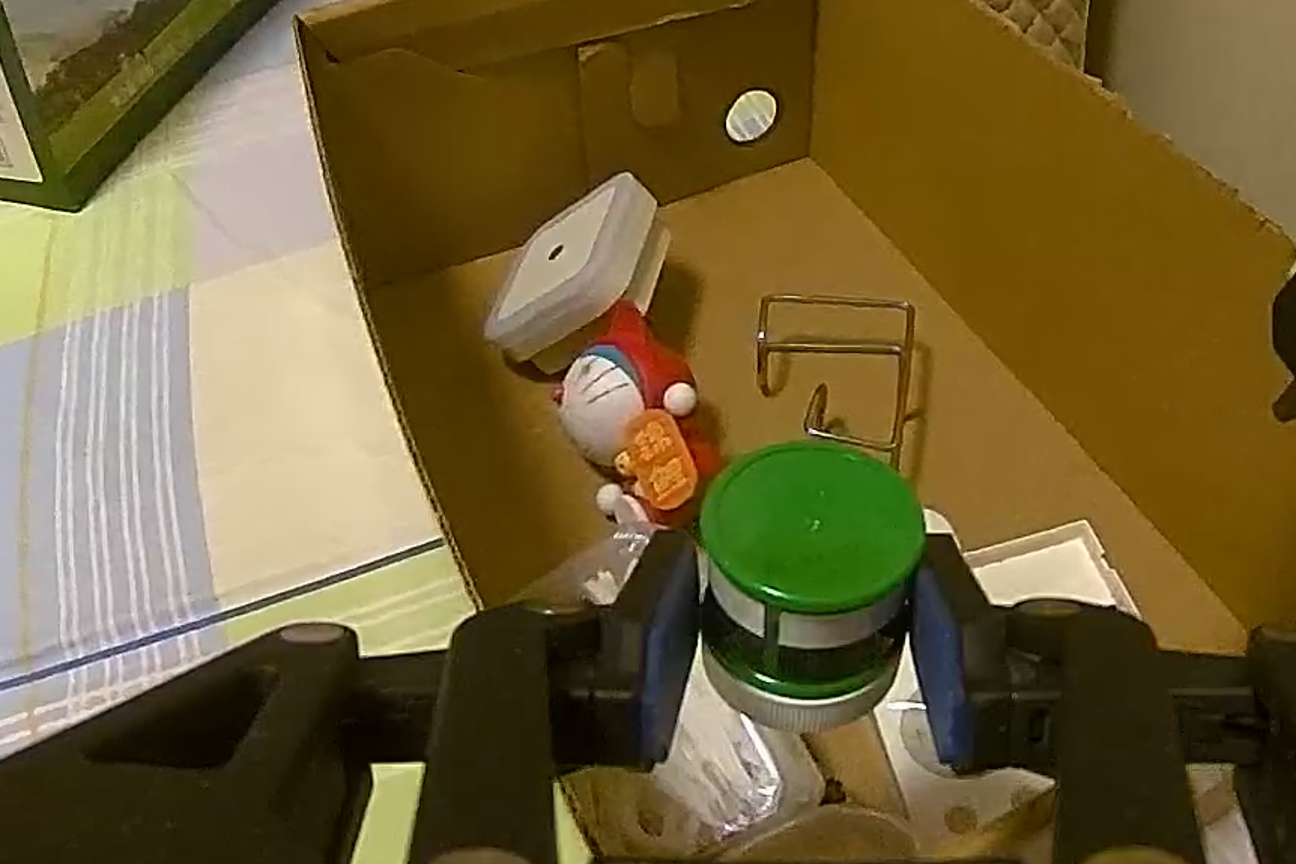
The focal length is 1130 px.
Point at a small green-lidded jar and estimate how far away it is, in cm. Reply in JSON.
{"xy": [808, 532], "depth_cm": 14.1}
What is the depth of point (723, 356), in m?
0.419
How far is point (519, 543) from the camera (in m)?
0.348
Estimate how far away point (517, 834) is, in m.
0.066
